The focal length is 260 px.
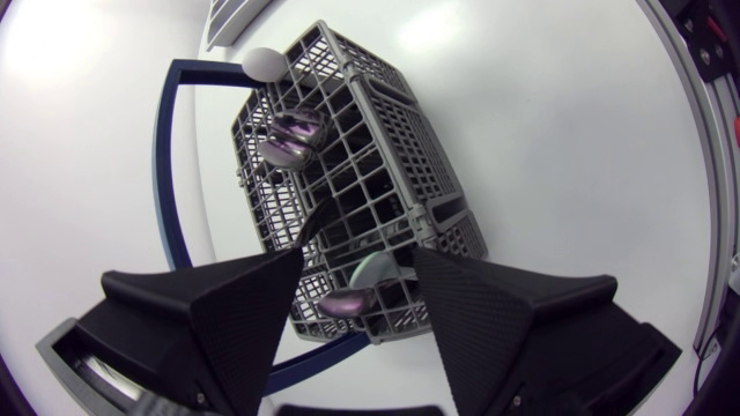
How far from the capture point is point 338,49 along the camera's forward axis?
0.500ft

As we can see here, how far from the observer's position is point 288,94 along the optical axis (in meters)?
0.18

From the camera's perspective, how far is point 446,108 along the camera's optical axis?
232 mm

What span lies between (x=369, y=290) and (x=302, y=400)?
0.51 m

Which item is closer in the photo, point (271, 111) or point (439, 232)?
point (439, 232)

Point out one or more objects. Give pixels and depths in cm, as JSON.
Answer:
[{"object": "basket", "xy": [370, 151], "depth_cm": 14.9}]

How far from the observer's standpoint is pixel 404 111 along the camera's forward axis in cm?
19.9

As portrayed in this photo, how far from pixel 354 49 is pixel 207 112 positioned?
54.0cm

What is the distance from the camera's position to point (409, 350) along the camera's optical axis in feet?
0.89

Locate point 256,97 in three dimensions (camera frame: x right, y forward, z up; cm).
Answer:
(-9.3, 21.5, 8.2)

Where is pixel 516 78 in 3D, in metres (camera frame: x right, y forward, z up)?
(0.140, 0.188, 0.099)

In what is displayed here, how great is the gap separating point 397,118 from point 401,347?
0.866ft

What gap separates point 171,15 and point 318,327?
3.525ft

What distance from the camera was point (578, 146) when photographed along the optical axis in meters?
0.16

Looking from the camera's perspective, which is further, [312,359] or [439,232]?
[439,232]

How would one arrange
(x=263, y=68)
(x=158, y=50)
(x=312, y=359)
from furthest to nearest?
(x=158, y=50), (x=263, y=68), (x=312, y=359)

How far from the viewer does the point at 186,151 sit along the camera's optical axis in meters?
0.60

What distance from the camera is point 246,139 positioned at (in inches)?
8.69
